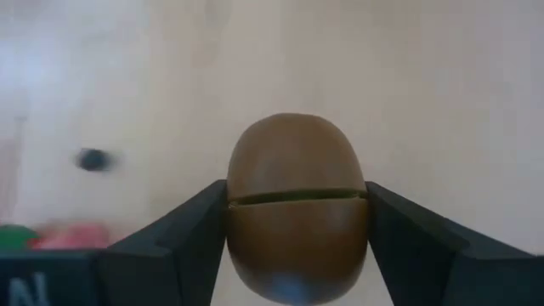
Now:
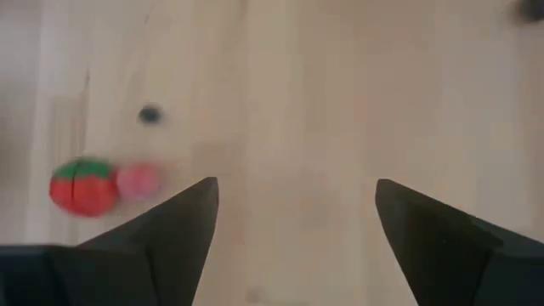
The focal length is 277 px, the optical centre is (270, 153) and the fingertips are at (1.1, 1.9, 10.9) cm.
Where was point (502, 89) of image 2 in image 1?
out of view
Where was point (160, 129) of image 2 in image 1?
[104, 177]
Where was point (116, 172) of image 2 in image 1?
[44, 241]
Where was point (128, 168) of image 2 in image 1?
[63, 233]
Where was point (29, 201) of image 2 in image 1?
out of view
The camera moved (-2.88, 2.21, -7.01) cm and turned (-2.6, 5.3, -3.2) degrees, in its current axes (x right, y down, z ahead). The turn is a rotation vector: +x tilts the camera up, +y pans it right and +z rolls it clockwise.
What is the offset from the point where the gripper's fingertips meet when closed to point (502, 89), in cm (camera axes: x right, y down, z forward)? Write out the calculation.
In image 1: out of view, so can't triangulate
Estimated depth ≈ 24.0 cm
Right of the camera ≈ 20.4 cm
Down from the camera ≈ -5.6 cm
Offset = (right, down, depth) - fingertips = (20.4, -5.6, 24.0) - (1.1, 1.9, 10.9) = (19.3, -7.5, 13.1) cm
Would closing now pinch that exact spot? no
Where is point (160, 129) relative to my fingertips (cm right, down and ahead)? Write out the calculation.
In image 1: (104, 177)
Lens distortion: small
Corrected for the turn = (104, 177) rotated by (2.6, -5.3, 3.2) degrees = (67, 155)
Parallax in x = 67 - 160 = -93 px
Pixels from centre = 67 - 270 = -203 px
Depth = (focal length * move right - pixels from centre * move ahead) / parallax = (277 * (-2.88) - (-203) * (-7.01)) / (-93) = (-797.76 - 1423.03) / (-93) = -2220.79 / (-93) = 23.9 cm
Right of the camera = (x - centre x) * depth / focal length = (160 - 270) * 23.9 / 277 = -9.5 cm
Down from the camera = (y - centre y) * depth / focal length = (129 - 153) * 23.9 / 277 = -2.1 cm
Offset = (right, down, depth) - fingertips = (-9.5, -2.1, 23.9) - (1.1, 1.9, 10.9) = (-10.6, -4.0, 13.0) cm
Would closing now pinch that exact spot? no
